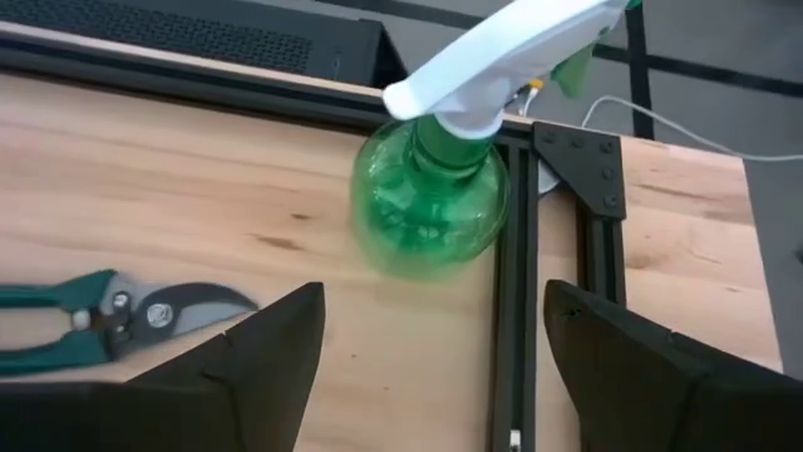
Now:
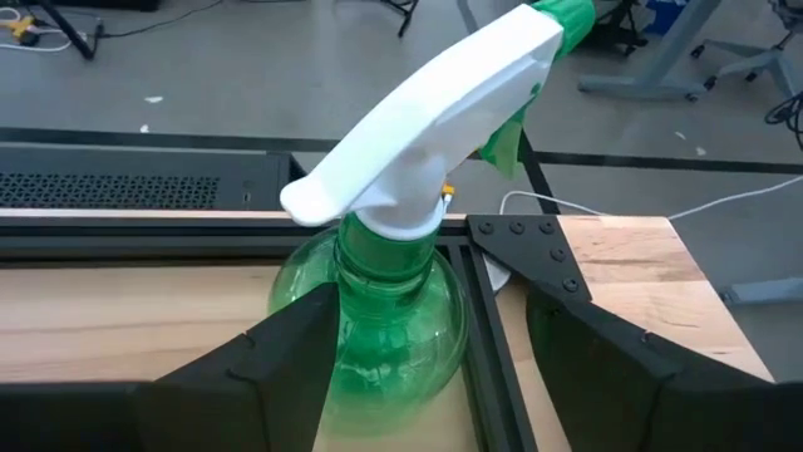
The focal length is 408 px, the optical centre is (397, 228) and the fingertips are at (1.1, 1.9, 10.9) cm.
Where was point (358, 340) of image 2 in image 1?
[416, 207]
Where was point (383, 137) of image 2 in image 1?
[464, 63]
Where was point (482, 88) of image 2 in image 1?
[557, 28]
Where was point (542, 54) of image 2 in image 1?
[616, 3]
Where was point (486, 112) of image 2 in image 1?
[556, 47]
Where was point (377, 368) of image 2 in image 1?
[427, 229]
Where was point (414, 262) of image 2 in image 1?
[471, 157]
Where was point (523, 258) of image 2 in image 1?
[575, 170]
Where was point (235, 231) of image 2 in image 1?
[330, 101]
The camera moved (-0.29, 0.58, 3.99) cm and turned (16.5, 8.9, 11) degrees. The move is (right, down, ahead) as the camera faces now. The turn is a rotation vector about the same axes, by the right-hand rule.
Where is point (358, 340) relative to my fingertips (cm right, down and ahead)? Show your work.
Same point in image 1: (416, 207)
Lens distortion: small
Corrected for the turn = (416, 207) rotated by (-16.5, -8.9, -11) degrees = (359, 329)
Parallax in y = 329 - 340 = -11 px
Pixels from centre = 329 - 228 = 101 px
Depth = (focal length · move down - pixels from centre · move ahead) / parallax = (408 · 0.58 - 101 · 3.99) / (-11) = (236.64 - 402.99) / (-11) = -166.35 / (-11) = 15.1 cm
Right of the camera = (x - centre x) · depth / focal length = (358 - 397) · 15.1 / 408 = -1.4 cm
Down from the camera = (y - centre y) · depth / focal length = (340 - 228) · 15.1 / 408 = 4.1 cm
Offset = (right, down, depth) - fingertips = (-1.4, 4.1, 15.1) - (1.1, 1.9, 10.9) = (-2.5, 2.2, 4.2) cm
Between the fingers? no
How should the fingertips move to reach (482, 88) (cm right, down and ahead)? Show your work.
Same point in image 1: (557, 28)
Lens distortion: small
Corrected for the turn = (557, 28) rotated by (-16.5, -8.9, -11) degrees = (451, 146)
Parallax in y = 146 - 88 = 58 px
Pixels from centre = 146 - 228 = -82 px
Depth = (focal length · move down - pixels from centre · move ahead) / parallax = (408 · 0.58 - (-82) · 3.99) / 58 = (236.64 - (-327.18)) / 58 = 563.82 / 58 = 9.7 cm
Right of the camera = (x - centre x) · depth / focal length = (482 - 397) · 9.7 / 408 = 2.0 cm
Down from the camera = (y - centre y) · depth / focal length = (88 - 228) · 9.7 / 408 = -3.3 cm
Offset = (right, down, depth) - fingertips = (2.0, -3.3, 9.7) - (1.1, 1.9, 10.9) = (0.9, -5.2, -1.2) cm
Between the fingers? no
